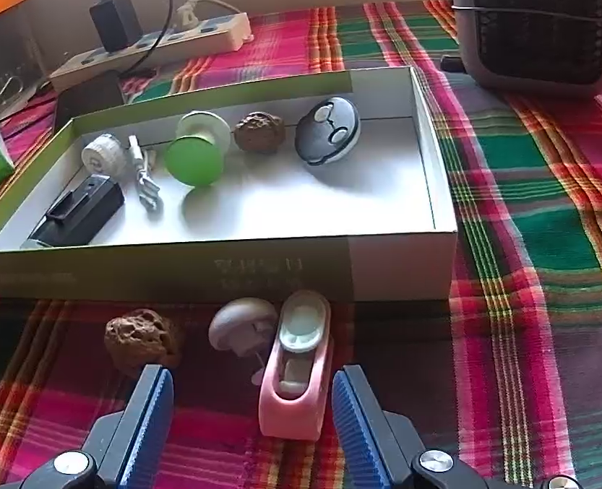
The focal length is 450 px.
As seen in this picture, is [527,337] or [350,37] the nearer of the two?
[527,337]

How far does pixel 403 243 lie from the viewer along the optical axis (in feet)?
0.48

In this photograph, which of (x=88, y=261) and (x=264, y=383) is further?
(x=88, y=261)

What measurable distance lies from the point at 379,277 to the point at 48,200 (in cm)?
22.4

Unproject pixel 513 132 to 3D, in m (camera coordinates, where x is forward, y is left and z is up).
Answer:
(0.245, -0.131, 0.069)

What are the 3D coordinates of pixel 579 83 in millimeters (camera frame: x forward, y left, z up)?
(247, -194, 110)

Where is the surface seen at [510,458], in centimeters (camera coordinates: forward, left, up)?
(11.7, -6.8, -6.5)

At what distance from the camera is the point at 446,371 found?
0.472 ft

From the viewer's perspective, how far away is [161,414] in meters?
0.10

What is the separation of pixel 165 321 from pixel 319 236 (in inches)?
2.45

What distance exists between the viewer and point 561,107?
259 millimetres

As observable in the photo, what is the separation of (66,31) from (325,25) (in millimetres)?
418

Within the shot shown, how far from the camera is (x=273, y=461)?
5.11 inches

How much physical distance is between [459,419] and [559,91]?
0.24m

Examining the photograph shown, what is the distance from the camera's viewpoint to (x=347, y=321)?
166 mm

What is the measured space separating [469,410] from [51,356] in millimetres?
174

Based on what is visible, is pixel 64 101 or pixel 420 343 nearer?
pixel 420 343

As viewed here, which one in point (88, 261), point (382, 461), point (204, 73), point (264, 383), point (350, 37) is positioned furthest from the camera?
point (350, 37)

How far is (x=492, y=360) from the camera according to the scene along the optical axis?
0.14 meters

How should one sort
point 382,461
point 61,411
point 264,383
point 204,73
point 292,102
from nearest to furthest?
point 382,461, point 264,383, point 61,411, point 292,102, point 204,73

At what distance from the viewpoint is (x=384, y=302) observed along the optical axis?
16.9cm

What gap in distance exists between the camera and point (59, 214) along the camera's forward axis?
217 mm
